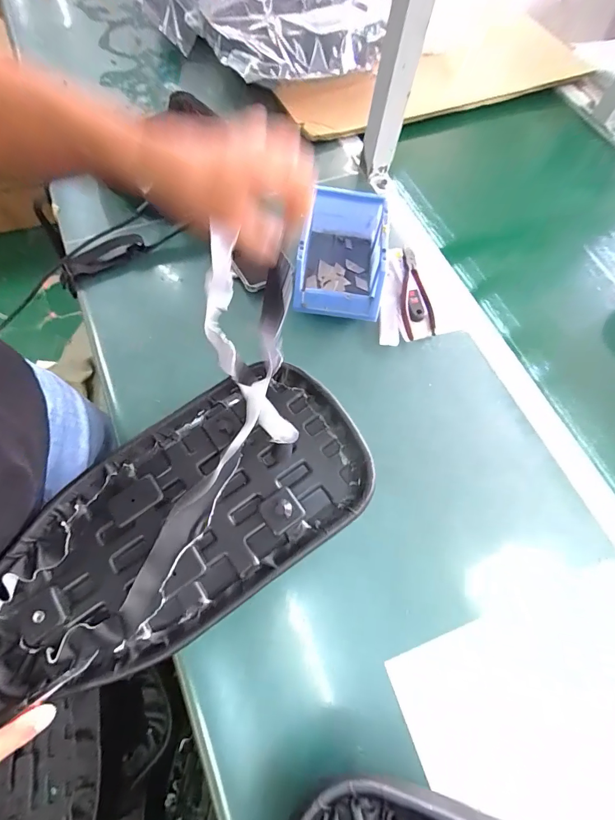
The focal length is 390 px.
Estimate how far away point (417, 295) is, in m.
0.571
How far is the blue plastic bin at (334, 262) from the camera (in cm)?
55.7
